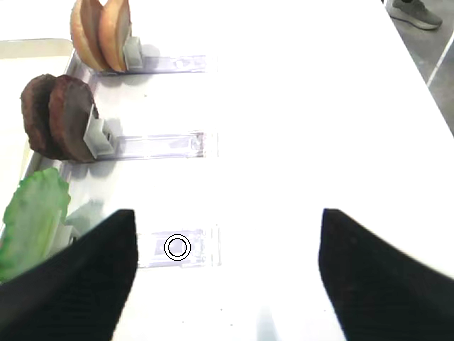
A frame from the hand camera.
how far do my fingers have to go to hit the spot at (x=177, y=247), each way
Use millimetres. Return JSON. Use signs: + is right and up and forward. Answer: {"right_mm": -48, "up_mm": -132, "forward_mm": 173}
